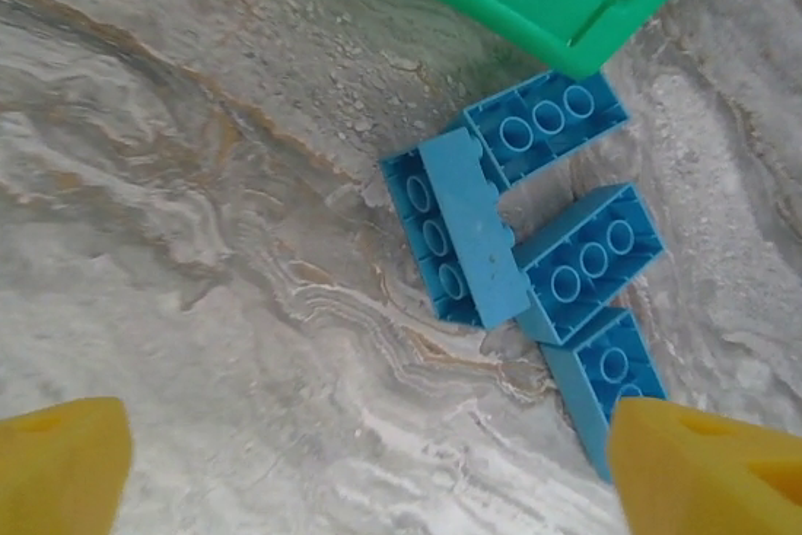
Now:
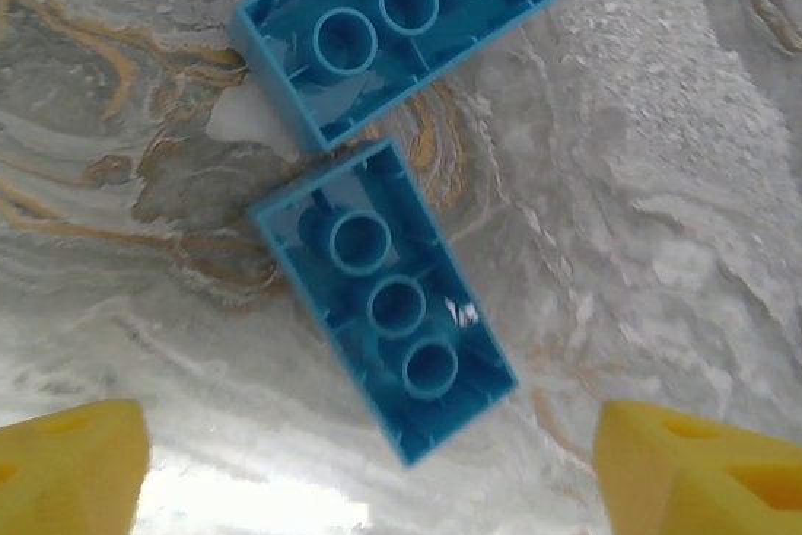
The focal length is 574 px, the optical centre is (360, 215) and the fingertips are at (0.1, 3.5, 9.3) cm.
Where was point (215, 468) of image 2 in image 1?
[515, 508]
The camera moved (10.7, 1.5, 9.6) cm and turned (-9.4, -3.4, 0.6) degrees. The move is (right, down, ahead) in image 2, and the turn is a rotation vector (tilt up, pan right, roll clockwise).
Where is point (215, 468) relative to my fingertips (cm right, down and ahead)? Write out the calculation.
Same point in image 1: (515, 508)
Lens distortion: small
With the camera's turn undone = (515, 508) rotated by (9.4, 3.4, -0.6) degrees = (543, 400)
Parallax in x = 543 - 215 = 328 px
Pixels from centre = 543 - 360 = 183 px
Depth = (focal length * move right - pixels from centre * move ahead) / parallax = (574 * 10.7 - 183 * 9.6) / 328 = (6141.8 - 1756.8) / 328 = 4385 / 328 = 13.4 cm
Right of the camera = (x - centre x) * depth / focal length = (215 - 360) * 13.4 / 574 = -3.4 cm
Down from the camera = (y - centre y) * depth / focal length = (468 - 215) * 13.4 / 574 = 5.9 cm
From the fingertips = (right, down, depth) - fingertips = (-3.4, 5.9, 13.4) - (0.1, 3.5, 9.3) = (-3.5, 2.4, 4.1) cm
If I closed now, would that point be between the fingertips? no
